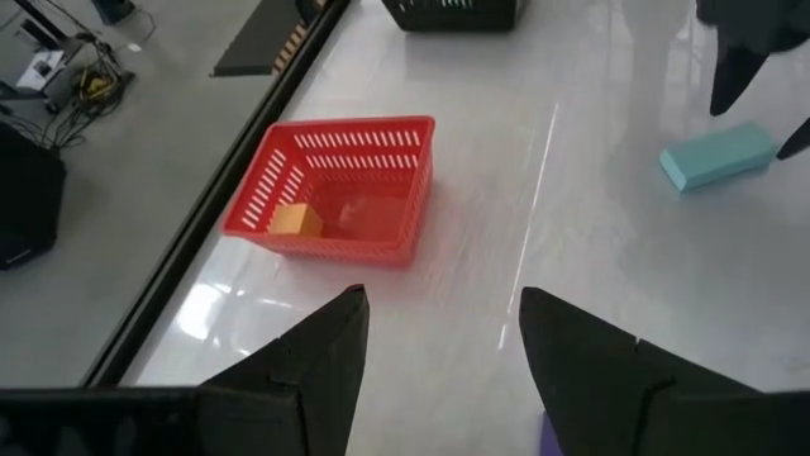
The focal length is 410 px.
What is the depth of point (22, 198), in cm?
190.3
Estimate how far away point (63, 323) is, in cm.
165.8
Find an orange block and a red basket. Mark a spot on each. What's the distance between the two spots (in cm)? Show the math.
Orange block: at (295, 221), depth ≈ 32.6 cm
Red basket: at (380, 133), depth ≈ 32.7 cm
Gap in the image plane ≈ 9.7 cm
Depth gap = 32.7 − 32.6 = 0.1 cm
Straight-line distance = √(gap in the image plane² + depth gap²) = √(9.7² + 0.1²) = 9.7 cm
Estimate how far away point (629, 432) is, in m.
0.062
